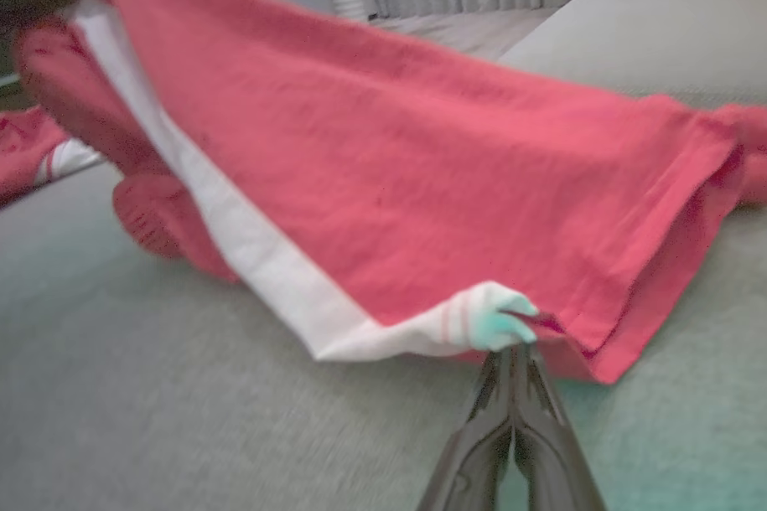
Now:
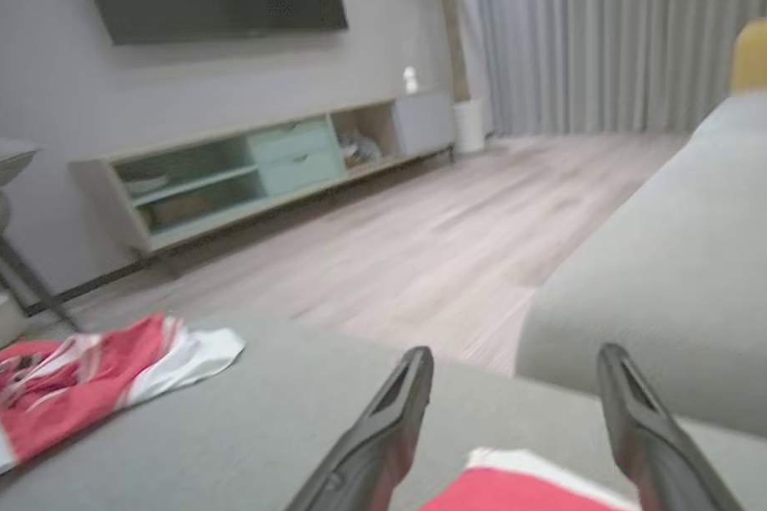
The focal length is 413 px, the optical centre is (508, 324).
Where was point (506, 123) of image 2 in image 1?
[391, 1]
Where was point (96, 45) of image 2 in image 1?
out of view
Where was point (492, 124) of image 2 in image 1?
[374, 2]
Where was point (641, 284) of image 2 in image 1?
[576, 56]
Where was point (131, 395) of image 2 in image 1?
[54, 167]
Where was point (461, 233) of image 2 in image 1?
hidden
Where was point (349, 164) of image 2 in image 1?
hidden
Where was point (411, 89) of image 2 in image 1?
out of view
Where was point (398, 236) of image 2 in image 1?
hidden
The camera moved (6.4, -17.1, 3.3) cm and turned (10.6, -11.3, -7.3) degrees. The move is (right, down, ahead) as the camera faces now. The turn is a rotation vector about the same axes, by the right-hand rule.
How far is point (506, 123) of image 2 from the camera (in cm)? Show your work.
Same point in image 1: (391, 1)
Lens distortion: too large to triangulate
Depth by eye ≈ 381.4 cm
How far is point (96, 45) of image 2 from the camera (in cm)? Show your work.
Same point in image 1: out of view, so can't triangulate
Depth by eye ≈ 155.4 cm
